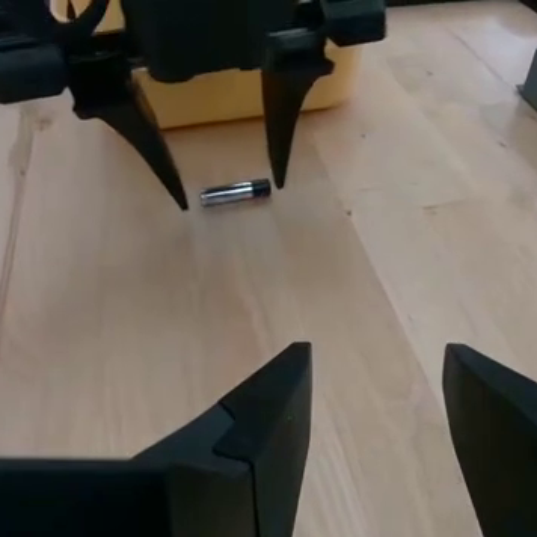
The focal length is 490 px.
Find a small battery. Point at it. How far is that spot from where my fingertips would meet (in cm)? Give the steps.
Where the fingertips would meet: pixel (382, 358), depth ≈ 10.9 cm
Small battery: pixel (249, 189), depth ≈ 30.0 cm
Ahead = object depth - fingertip depth = 30.0 - 10.9 = 19.1 cm
Right of the fingertips ≈ -6.3 cm
Down from the fingertips ≈ -7.1 cm
Total distance = √(ahead² + right² + down²) = √(19.1² + (-6.3)² + (-7.1)²) = 21.3 cm
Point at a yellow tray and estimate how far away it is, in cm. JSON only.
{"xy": [219, 97], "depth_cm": 32.7}
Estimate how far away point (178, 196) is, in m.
0.273
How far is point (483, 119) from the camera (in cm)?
37.1
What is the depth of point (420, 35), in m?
0.466
